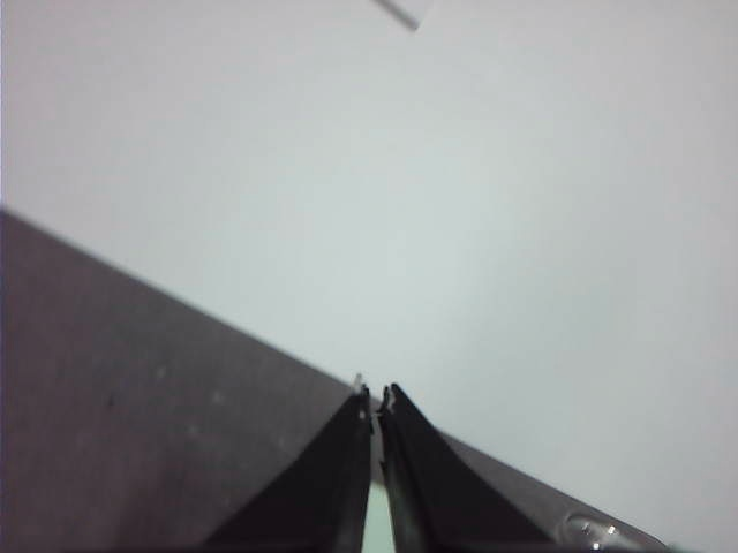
Work out whether the point at (174, 122) or the point at (239, 494) is the more distant one.

the point at (174, 122)

The point at (649, 406) and the point at (460, 512): which of them is farther from the lens?

the point at (649, 406)

Camera-to-point at (556, 205) range? Answer in inches.

31.0 inches

Depth reading at the point at (408, 375)? Answer in inches.

32.7 inches

Could you estimate how far the point at (682, 387) is from the camera? Answer in inches.

36.6 inches

